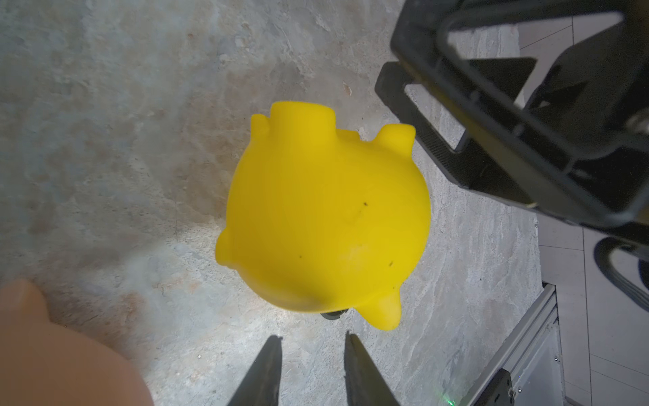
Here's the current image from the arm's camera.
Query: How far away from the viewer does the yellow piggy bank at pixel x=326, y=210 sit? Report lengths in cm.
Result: 8.8 centimeters
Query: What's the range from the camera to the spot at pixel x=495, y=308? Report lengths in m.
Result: 0.344 meters
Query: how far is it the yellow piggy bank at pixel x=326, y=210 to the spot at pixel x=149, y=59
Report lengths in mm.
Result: 136 millimeters
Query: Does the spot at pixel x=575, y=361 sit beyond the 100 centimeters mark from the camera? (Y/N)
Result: N
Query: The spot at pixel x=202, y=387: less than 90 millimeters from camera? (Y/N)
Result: N
